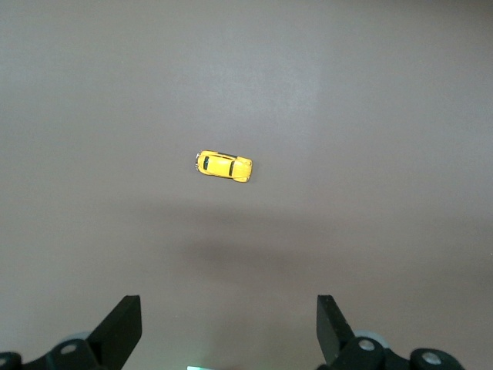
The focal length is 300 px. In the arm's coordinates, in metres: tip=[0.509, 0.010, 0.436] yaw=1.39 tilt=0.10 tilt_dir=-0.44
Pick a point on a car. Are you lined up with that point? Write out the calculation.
Car: at (211, 163)
Going straight down, the gripper lands at: (249, 178)
Error right in the image ≈ -0.070 m
Error up in the image ≈ 0.034 m
Image right, in the arm's axes = (cos(yaw), sin(yaw)) = (cos(1.39), sin(1.39)) = (0.180, 0.984)
Image up, in the arm's axes = (-sin(yaw), cos(yaw)) = (-0.984, 0.180)
Move = error right × image right + error up × image up = -0.070 × (0.180, 0.984) + 0.034 × (-0.984, 0.180) = (-0.046, -0.063) m
Target = tip + move = (0.509, 0.010) + (-0.046, -0.063) = (0.463, -0.053) m
Length of the move = √((-0.046)² + (-0.063)²) = 0.078 m
Lined up (within 0.02 m)? 0.078 ≥ 0.02, so no
